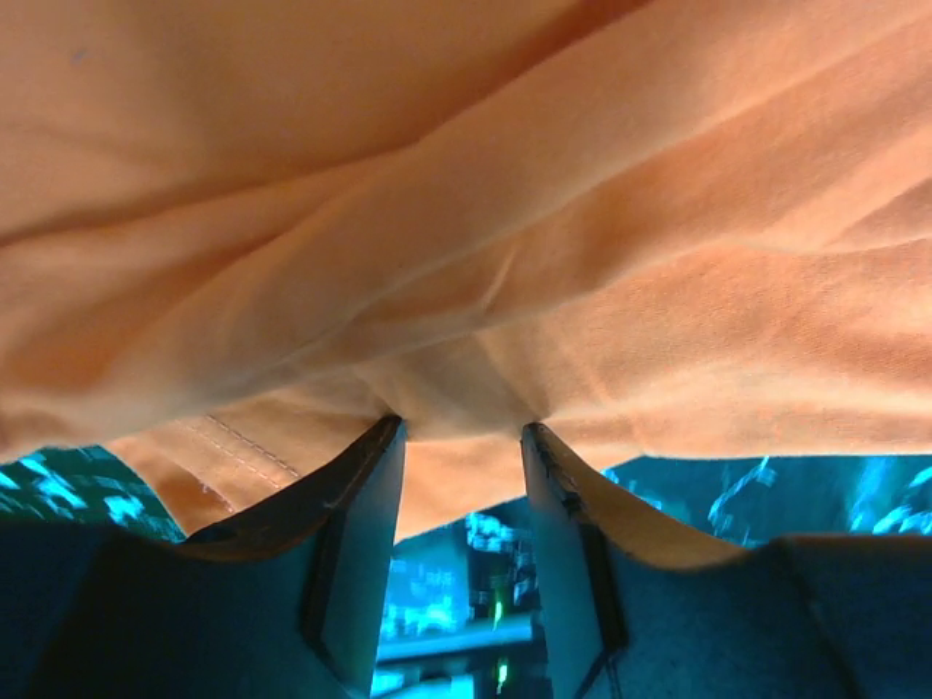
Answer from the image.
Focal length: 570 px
distance, fingertips to the cloth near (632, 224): 70 mm
